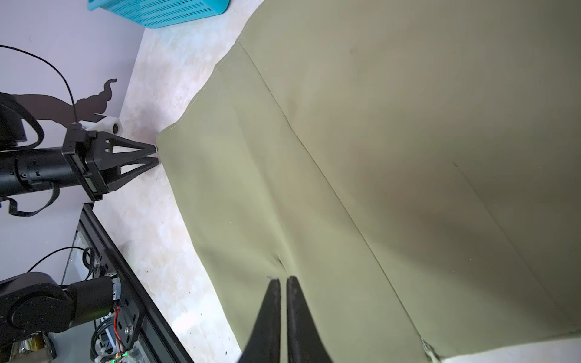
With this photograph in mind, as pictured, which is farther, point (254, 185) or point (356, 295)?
point (254, 185)

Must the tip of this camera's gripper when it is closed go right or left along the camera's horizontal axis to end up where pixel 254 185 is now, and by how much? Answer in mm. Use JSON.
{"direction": "left", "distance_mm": 33}

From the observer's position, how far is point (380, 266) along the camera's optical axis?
0.549 ft

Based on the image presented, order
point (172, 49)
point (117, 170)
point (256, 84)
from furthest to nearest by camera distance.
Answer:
point (172, 49) > point (117, 170) > point (256, 84)

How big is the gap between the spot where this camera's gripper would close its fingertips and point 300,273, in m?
0.118

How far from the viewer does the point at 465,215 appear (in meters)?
0.144

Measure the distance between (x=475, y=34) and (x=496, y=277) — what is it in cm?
16.4

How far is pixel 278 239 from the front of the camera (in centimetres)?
22.1

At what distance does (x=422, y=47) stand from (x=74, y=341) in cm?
79.8

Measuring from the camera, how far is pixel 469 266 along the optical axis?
0.457 ft

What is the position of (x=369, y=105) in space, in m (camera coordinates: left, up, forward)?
(-0.082, 0.059, 0.190)

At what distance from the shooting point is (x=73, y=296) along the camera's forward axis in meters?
0.312

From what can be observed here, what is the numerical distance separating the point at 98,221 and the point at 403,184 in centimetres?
64.8

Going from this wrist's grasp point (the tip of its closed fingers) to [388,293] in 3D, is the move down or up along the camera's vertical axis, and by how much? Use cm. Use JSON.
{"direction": "down", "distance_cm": 3.9}

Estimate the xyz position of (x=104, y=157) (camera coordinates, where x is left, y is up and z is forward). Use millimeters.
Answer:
(261, 21, 298)

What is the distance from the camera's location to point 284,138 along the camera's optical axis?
0.236 meters

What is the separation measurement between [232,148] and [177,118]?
0.160 metres

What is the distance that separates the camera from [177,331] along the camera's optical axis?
287mm

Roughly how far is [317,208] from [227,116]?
183mm

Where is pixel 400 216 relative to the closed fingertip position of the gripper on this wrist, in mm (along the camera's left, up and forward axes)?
(-97, 17, 70)

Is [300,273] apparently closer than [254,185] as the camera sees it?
Yes

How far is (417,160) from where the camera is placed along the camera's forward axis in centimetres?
16.4

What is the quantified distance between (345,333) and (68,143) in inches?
15.66

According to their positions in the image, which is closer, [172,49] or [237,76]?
[237,76]

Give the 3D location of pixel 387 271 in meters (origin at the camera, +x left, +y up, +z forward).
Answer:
(-0.085, -0.075, 0.164)

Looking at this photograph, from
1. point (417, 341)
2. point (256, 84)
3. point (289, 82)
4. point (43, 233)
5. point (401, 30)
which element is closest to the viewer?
point (417, 341)

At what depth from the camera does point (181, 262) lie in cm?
30.4
